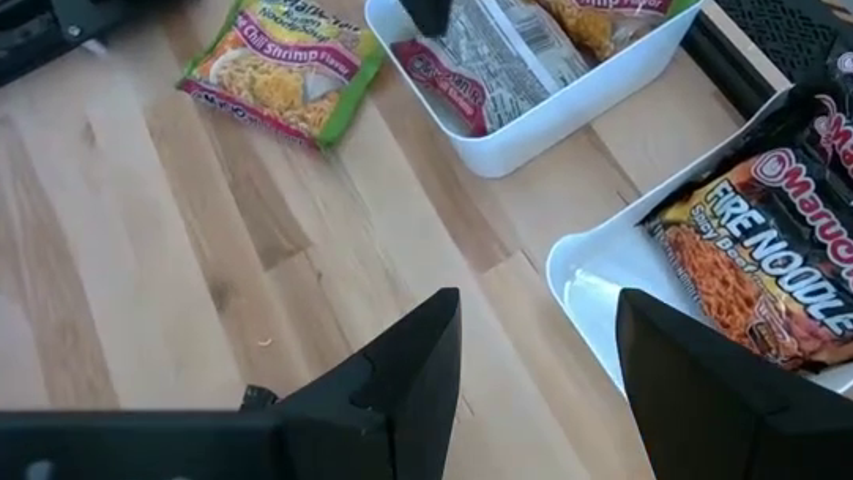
What is the lateral distance, with direction, from the gripper tips to the black Fire Noodle packet at 819,245, in m?

right: 0.152

Distance from the jaw tips to the black Fire Noodle packet at 819,245 along the approach axis, in m?

0.142

